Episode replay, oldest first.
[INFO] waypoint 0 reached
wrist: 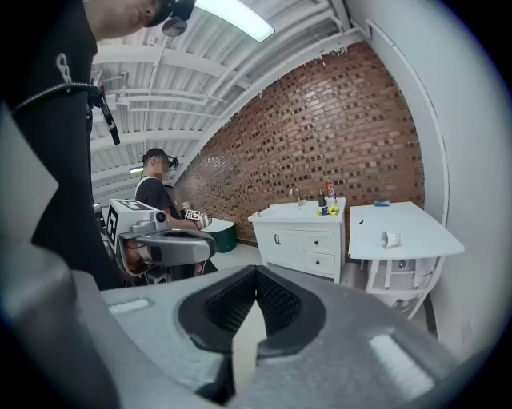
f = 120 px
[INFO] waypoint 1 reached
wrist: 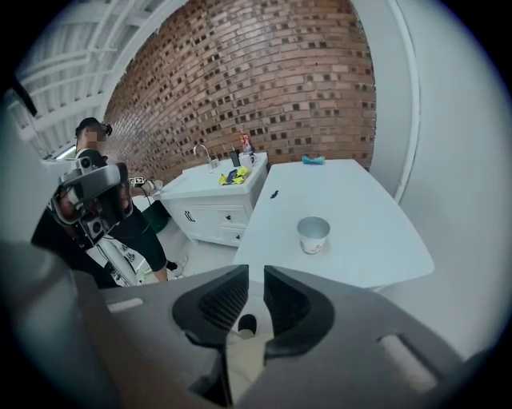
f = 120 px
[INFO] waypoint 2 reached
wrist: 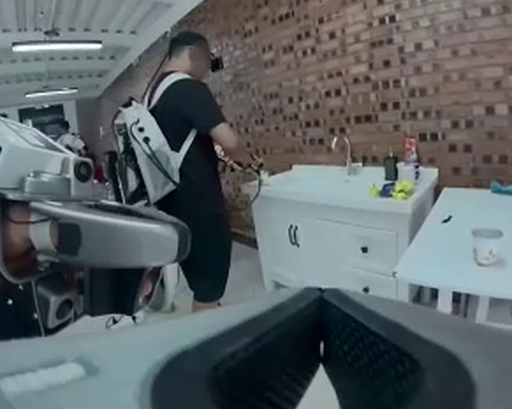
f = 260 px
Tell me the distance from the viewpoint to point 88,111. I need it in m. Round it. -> 5.0 meters
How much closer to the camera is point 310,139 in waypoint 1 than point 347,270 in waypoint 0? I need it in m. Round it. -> 0.3 meters
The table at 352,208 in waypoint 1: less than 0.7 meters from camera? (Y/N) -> Y
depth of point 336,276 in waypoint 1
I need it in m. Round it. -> 0.2 meters
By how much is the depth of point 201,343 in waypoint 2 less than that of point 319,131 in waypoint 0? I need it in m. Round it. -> 1.0 meters
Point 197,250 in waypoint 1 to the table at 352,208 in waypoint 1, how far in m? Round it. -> 1.5 meters
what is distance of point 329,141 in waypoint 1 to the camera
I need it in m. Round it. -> 0.8 meters
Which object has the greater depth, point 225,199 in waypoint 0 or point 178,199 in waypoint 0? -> point 178,199 in waypoint 0
